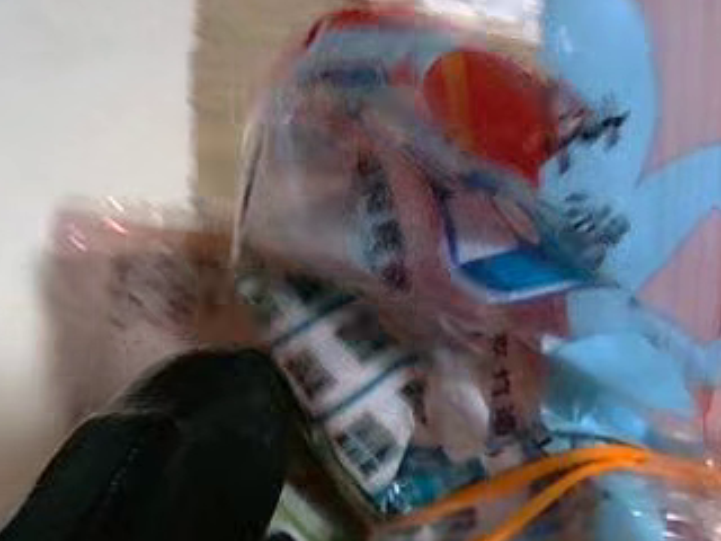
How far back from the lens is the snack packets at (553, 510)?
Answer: Roughly 78 millimeters
